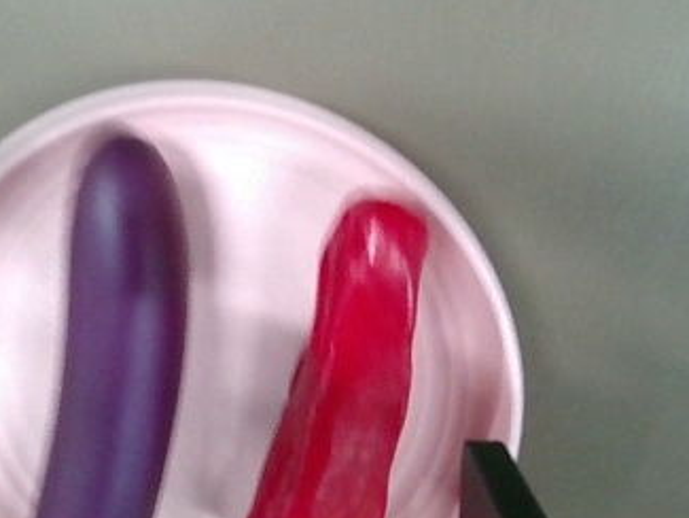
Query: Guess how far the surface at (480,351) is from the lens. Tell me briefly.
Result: Close to 263 millimetres.
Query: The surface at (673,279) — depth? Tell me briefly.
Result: Estimated at 276 millimetres.
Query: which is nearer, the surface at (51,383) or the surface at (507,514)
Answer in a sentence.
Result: The nearer one is the surface at (507,514).
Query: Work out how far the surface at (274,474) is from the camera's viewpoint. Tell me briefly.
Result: About 251 millimetres from the camera.
